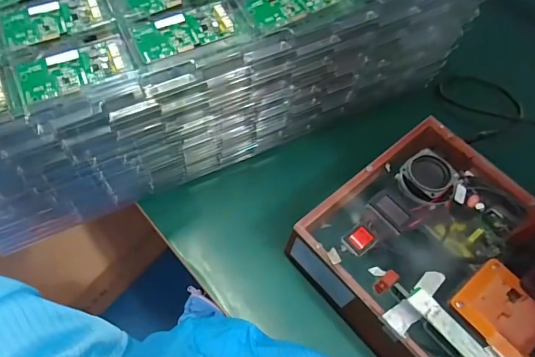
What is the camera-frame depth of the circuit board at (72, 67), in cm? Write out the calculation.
Edge pixels: (18, 87), (126, 54)
True size across the line of sight ≈ 10.6 cm
Apparent size = √((126 − 18)² + (87 − 54)²) = 113 px
Focal length ≈ 390 px
Distance = focal length × true size / apparent size = 390 × 10.6 / 113 = 36.6 cm
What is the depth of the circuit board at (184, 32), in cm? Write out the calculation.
Edge pixels: (137, 46), (231, 16)
True size across the line of sight ≈ 9.8 cm
Apparent size = √((231 − 137)² + (46 − 16)²) = 99 px
Distance = focal length × true size / apparent size = 390 × 9.8 / 99 = 38.6 cm
